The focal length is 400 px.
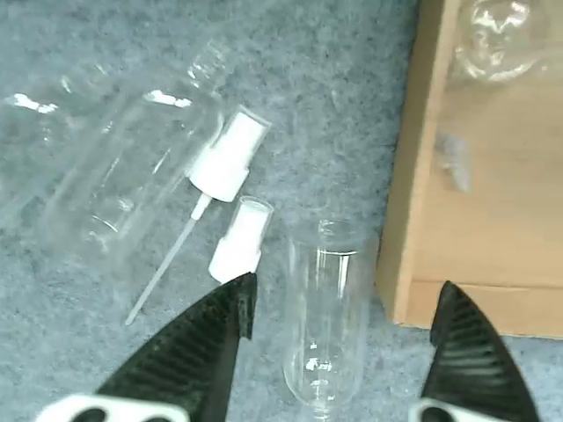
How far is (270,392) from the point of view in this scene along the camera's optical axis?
0.789 feet

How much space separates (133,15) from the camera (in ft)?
0.567

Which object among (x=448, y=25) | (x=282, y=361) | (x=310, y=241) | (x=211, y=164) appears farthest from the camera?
(x=282, y=361)

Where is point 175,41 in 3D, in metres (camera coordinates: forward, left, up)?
(0.176, 0.051, 0.075)

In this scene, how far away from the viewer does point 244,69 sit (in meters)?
0.179

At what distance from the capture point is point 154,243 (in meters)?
0.209

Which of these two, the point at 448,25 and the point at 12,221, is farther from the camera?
the point at 12,221

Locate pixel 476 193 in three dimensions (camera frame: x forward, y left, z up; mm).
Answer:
(193, -89, 9)

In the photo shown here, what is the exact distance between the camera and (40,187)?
0.656ft

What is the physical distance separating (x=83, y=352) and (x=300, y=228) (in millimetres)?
150

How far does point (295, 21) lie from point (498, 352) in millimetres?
147

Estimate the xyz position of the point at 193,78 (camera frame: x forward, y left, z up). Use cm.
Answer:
(18.1, 4.4, 6.0)

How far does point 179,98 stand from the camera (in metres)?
0.184

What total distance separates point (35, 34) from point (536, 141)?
23.2 centimetres

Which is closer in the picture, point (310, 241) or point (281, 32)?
point (281, 32)

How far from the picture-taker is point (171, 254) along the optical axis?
0.211 metres

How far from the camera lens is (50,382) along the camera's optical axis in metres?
0.243

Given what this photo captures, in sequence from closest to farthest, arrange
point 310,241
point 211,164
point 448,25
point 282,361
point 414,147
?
point 448,25 < point 414,147 < point 211,164 < point 310,241 < point 282,361

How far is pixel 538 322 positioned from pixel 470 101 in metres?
0.106

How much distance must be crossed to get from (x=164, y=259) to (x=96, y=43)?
108 mm

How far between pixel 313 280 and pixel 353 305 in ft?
0.089

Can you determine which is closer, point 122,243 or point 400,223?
point 400,223

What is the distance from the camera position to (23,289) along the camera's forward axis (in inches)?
8.67
